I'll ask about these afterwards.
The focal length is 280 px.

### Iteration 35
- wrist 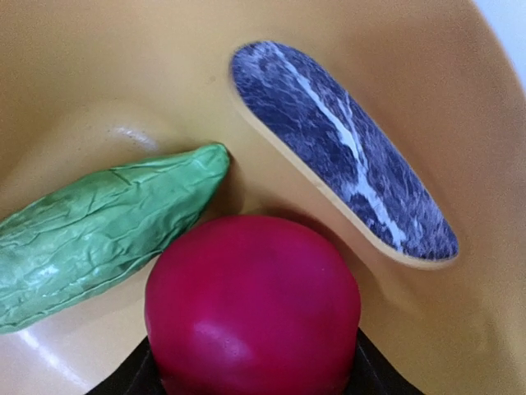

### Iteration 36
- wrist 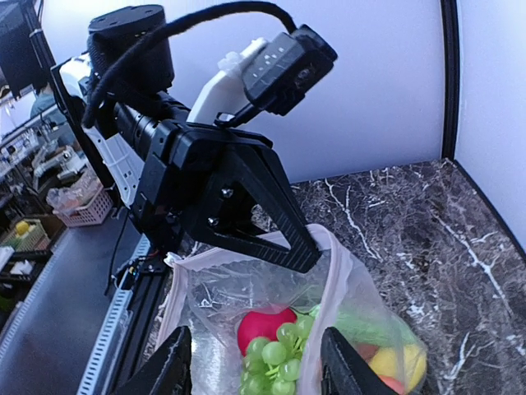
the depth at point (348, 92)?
61.0 cm
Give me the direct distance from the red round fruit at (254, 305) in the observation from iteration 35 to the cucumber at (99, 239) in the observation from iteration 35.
5.0 cm
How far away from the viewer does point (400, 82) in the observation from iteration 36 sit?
58.1 cm
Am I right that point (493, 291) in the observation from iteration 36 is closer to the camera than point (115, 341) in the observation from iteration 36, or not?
yes
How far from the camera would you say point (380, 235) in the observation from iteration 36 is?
50.7 cm
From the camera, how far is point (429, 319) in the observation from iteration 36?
34.4 cm
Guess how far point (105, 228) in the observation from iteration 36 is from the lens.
78.3 cm
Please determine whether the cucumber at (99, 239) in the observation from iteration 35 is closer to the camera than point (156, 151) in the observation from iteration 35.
yes
